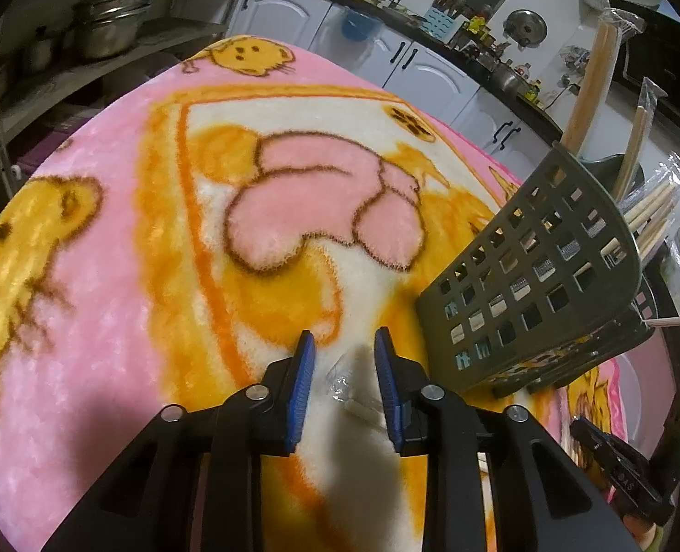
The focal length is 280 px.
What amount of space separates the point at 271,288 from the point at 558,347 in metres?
0.13

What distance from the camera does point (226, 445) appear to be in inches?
2.12

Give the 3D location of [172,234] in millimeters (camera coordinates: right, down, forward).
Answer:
(-81, -20, 120)

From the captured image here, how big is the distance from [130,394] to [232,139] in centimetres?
17.2

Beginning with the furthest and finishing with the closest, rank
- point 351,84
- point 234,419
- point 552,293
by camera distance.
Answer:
point 351,84 → point 552,293 → point 234,419

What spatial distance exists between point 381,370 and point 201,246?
0.322ft

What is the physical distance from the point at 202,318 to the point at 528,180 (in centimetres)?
15.6

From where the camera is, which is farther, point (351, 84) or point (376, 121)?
point (351, 84)

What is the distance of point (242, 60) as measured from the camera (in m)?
0.27

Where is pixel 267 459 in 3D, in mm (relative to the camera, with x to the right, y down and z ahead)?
(-28, 70, 89)

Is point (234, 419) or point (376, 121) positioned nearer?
point (234, 419)

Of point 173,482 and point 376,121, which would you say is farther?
point 376,121

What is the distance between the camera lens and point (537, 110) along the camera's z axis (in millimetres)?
770

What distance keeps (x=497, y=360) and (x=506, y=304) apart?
2.4 cm

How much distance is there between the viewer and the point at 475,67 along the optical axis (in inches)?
45.72

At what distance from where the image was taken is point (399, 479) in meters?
0.10

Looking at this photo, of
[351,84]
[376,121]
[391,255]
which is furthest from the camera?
[351,84]

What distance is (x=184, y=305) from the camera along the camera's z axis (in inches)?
4.19

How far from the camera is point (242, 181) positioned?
15.7 centimetres

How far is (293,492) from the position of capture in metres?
0.09

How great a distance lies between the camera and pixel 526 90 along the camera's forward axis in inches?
40.35

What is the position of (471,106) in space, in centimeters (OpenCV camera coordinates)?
(65.9, -85.0, 112.5)

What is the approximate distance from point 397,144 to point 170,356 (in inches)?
11.56
